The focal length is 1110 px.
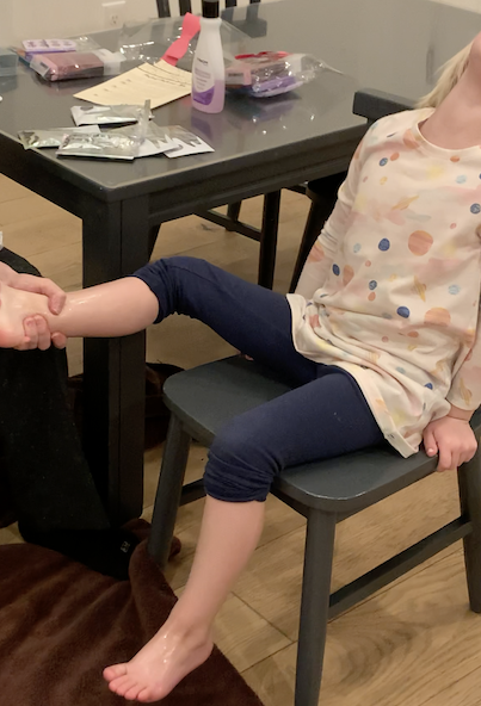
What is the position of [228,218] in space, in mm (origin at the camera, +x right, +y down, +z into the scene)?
(-30, -339, 2795)

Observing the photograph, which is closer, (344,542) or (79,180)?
(79,180)

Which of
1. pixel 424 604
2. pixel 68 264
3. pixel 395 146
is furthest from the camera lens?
pixel 68 264

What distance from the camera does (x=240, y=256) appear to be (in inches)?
113

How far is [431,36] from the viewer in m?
2.34

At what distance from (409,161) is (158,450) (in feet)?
2.81

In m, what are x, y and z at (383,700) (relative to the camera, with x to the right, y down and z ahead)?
(0.21, 0.51, 1.67)

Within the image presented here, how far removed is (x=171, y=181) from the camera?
1631 millimetres

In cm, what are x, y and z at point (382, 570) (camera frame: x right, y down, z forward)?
(21, 32, 167)

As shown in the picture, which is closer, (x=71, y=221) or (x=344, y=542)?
(x=344, y=542)

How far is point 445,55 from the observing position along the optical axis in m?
2.22

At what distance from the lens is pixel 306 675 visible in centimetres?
156

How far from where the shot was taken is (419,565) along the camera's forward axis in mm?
1875

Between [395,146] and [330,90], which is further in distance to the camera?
[330,90]

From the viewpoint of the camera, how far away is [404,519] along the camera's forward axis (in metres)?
2.03

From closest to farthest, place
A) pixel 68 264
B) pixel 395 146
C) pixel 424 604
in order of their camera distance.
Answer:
pixel 395 146, pixel 424 604, pixel 68 264

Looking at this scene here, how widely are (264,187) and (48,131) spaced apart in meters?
0.36

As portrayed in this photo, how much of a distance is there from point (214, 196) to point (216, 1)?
328mm

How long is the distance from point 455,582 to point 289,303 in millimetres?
591

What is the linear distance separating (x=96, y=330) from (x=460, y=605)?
753 millimetres

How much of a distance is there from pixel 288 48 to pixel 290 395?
3.27ft

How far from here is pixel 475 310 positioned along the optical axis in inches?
59.5

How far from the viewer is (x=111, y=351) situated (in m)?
1.71
